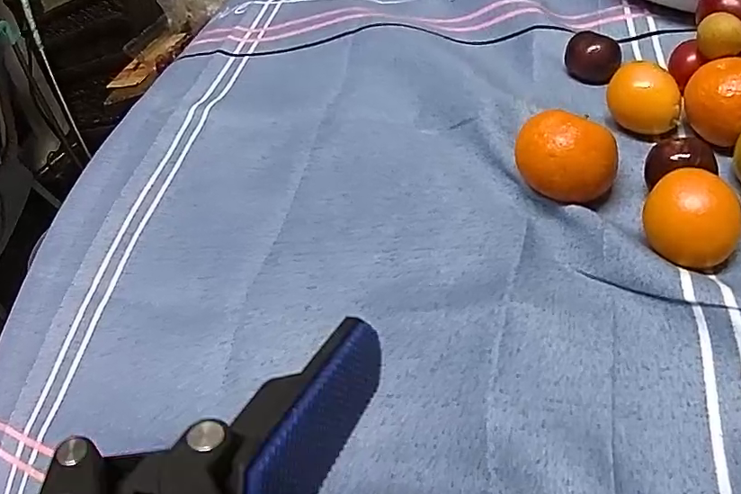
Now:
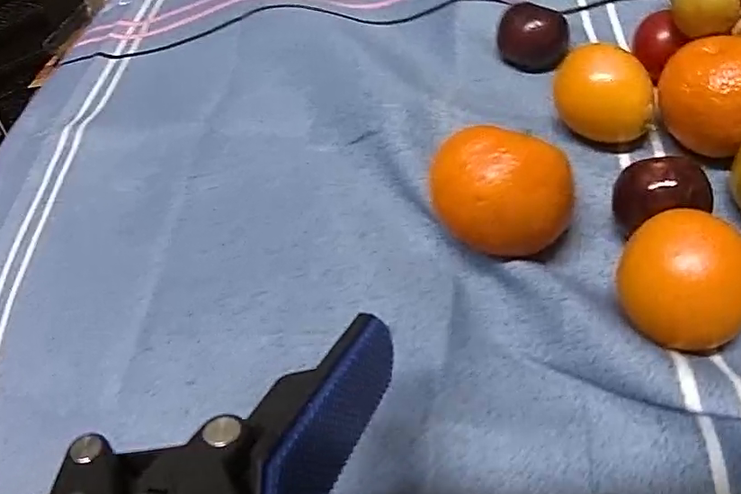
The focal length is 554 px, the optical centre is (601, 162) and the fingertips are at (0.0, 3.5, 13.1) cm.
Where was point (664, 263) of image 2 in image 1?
[673, 199]
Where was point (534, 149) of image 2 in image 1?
[590, 126]
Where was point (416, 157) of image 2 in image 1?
[503, 137]
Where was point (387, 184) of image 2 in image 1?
[479, 157]
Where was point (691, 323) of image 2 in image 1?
[691, 243]
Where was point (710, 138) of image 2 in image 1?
[719, 130]
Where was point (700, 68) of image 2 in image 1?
[713, 79]
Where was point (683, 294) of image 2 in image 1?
[686, 222]
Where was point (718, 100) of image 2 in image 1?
[725, 101]
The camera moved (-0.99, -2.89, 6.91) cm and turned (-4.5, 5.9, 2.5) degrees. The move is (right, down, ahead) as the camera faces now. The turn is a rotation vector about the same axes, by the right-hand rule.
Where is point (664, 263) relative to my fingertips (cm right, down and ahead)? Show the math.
Same point in image 1: (673, 199)
Lens distortion: small
With the camera's turn undone = (673, 199) rotated by (4.5, -5.9, -2.5) degrees = (616, 153)
Shift in y = 153 - 263 = -110 px
Pixels from centre = 153 - 162 = -9 px
Depth = (focal length × move down - pixels from centre × move ahead) / shift = (554 × (-2.89) - (-9) × 6.91) / (-110) = (-1601.06 - (-62.19)) / (-110) = -1538.87 / (-110) = 14.0 cm
Right of the camera = (x - centre x) × depth / focal length = (664 - 601) × 14.0 / 554 = 1.6 cm
Down from the camera = (y - centre y) × depth / focal length = (263 - 162) × 14.0 / 554 = 2.6 cm
From the fingertips = (right, down, depth) - fingertips = (1.6, 2.6, 14.0) - (0.0, 3.5, 13.1) = (1.6, -0.9, 0.9) cm
Between the fingers? maybe
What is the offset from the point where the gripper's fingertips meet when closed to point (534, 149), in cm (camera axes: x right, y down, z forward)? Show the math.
Same point in image 1: (590, 126)
Lens distortion: small
With the camera's turn undone = (590, 126) rotated by (4.5, -5.9, -2.5) degrees = (530, 83)
Shift in y = 83 - 149 = -66 px
Pixels from centre = 83 - 162 = -79 px
Depth = (focal length × move down - pixels from centre × move ahead) / shift = (554 × (-2.89) - (-79) × 6.91) / (-66) = (-1601.06 - (-545.89)) / (-66) = -1055.17 / (-66) = 16.0 cm
Right of the camera = (x - centre x) × depth / focal length = (534 - 601) × 16.0 / 554 = -1.9 cm
Down from the camera = (y - centre y) × depth / focal length = (149 - 162) × 16.0 / 554 = -0.4 cm
From the fingertips = (right, down, depth) - fingertips = (-1.9, -0.4, 16.0) - (0.0, 3.5, 13.1) = (-1.9, -3.9, 2.9) cm
Between the fingers? no
